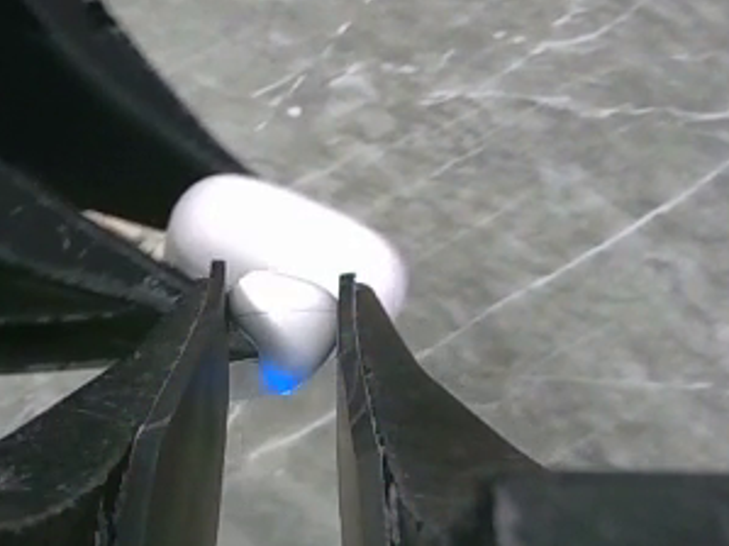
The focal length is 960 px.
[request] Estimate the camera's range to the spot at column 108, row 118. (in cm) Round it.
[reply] 21
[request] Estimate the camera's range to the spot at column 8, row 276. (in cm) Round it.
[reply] 20
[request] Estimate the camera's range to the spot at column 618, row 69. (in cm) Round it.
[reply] 52
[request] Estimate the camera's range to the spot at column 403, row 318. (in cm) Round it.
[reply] 47
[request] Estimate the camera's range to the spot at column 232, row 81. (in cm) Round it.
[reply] 49
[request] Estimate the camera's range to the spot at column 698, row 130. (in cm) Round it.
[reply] 52
